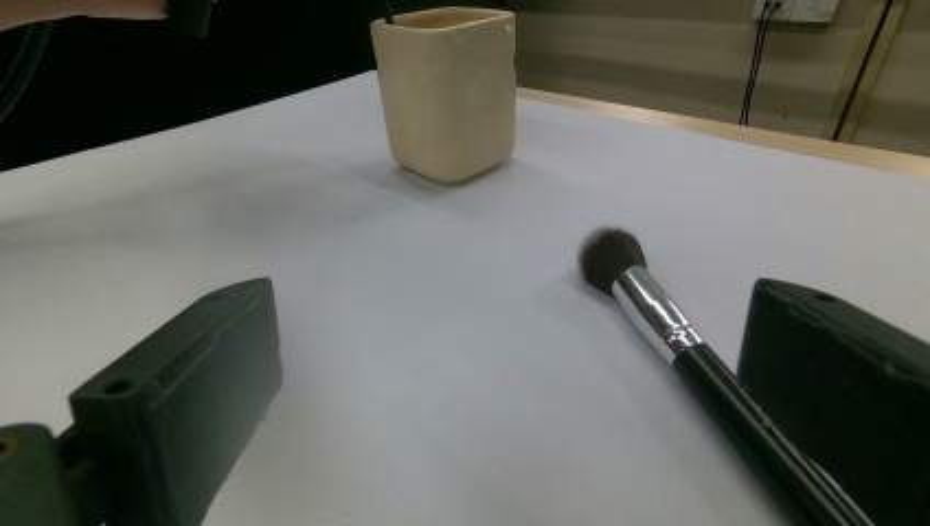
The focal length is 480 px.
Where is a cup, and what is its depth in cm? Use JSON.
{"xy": [448, 93], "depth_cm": 31.1}
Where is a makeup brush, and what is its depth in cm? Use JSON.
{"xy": [659, 318], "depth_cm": 20.1}
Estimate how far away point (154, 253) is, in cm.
30.7
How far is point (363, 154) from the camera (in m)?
0.420
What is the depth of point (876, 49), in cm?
109.2
